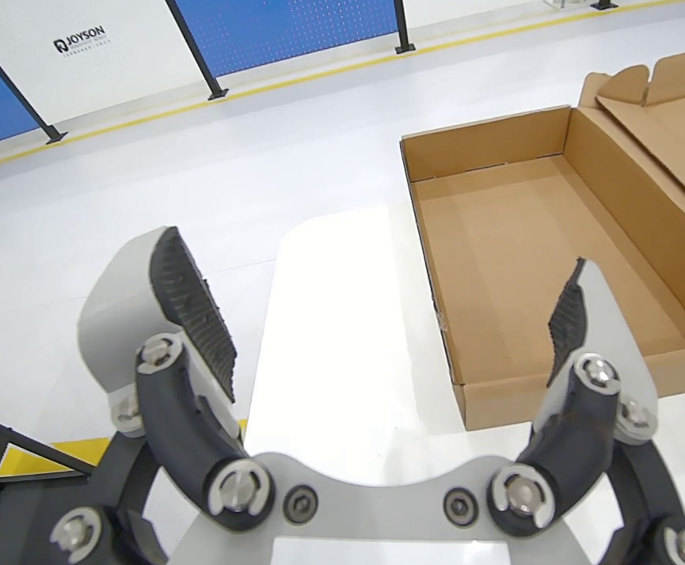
[request] Which sits further from the lens, point <421, 149> or point <439, 39>?
[reply] Point <439, 39>.
[request] What depth does the camera see point <88, 148> at? (Unit: centimetres)
[reply] 260cm.
[request] What is the Euclidean distance between point <88, 148> and point <421, 149>? (Unit: centimetres)
[reply] 294cm.
[request] From point <521, 430>, how far is point <379, 42>? (Unit: centimetres)
[reply] 300cm.
[request] Say how much deeper point <43, 159> sits than point <521, 430>. (Unit: centimetres)
[reply] 241cm.
[request] Check: point <4, 30> nearer than 470cm to camera? Write 1 for yes and 0 for no.
[reply] 1
[request] Estimate how far from the lens point <379, 42> is. (Unit: centimetres)
[reply] 260cm.
[request] Determine the distance from point <439, 39> to point <4, 30>. (Unit: centimetres)
[reply] 292cm.
